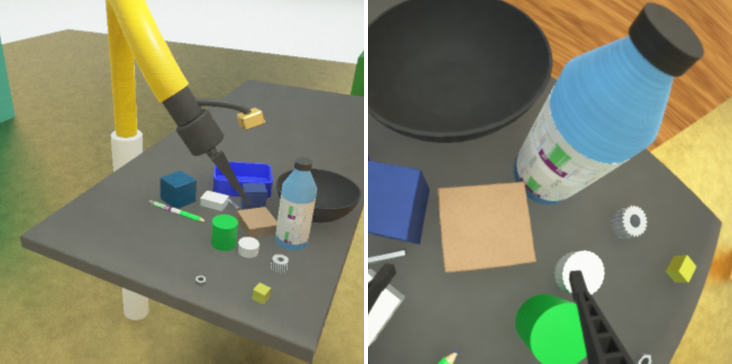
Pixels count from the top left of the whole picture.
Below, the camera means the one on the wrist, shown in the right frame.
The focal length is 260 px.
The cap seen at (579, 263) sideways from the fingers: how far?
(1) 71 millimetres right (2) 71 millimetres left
1
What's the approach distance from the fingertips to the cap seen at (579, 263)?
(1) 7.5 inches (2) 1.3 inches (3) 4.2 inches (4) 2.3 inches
4
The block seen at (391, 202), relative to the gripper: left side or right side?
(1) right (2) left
2
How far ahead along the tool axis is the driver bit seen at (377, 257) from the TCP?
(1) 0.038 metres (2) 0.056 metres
1
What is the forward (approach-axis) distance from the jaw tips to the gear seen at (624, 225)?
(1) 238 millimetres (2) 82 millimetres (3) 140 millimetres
2
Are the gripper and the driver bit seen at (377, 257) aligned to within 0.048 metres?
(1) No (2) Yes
1
